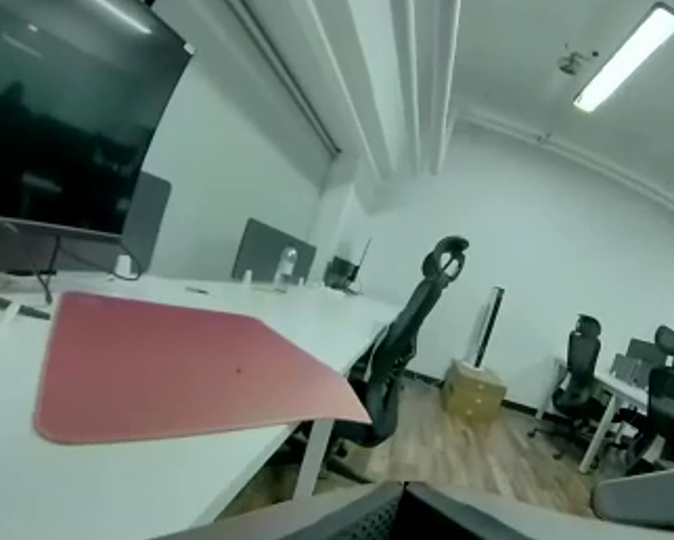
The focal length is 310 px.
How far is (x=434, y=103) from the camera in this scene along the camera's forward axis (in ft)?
5.68

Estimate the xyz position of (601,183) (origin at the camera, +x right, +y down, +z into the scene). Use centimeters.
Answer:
(278.8, -107.5, 270.0)

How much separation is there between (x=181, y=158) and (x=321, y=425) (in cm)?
103.9

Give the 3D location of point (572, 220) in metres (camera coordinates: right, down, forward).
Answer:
(2.402, -0.605, 2.748)

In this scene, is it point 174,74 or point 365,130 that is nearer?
point 174,74

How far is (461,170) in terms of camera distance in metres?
3.08

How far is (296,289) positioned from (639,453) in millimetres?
2082

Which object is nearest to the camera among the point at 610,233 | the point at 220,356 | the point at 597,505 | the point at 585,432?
the point at 597,505

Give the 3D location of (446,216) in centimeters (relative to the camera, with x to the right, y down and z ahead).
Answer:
(108.4, -56.2, 306.3)

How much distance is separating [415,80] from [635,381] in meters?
3.04

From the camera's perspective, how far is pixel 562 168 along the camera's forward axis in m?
2.82

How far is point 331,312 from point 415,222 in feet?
7.14

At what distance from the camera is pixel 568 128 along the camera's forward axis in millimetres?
2760

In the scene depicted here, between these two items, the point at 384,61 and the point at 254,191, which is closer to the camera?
the point at 254,191

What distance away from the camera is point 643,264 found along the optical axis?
2.50 metres

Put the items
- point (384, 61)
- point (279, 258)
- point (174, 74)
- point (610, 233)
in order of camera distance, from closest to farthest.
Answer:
point (174, 74)
point (279, 258)
point (384, 61)
point (610, 233)

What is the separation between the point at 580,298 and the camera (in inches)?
104.56

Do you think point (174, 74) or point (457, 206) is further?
point (457, 206)

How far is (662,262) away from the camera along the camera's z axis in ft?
8.01

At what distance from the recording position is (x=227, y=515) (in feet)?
2.95

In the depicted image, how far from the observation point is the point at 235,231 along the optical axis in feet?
5.15

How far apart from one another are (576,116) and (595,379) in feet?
8.51

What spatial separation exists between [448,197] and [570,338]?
1.80 m
